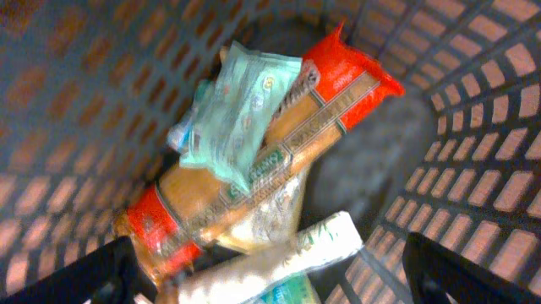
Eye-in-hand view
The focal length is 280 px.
| measured depth of the point at (345,251) | 24.7 cm. |
| nearer item, the point at (107,32) vs the point at (101,206) | The point at (107,32). |
| the point at (132,236) distance from lens | 27.2 cm. |
| the point at (197,146) observed depth | 26.0 cm. |
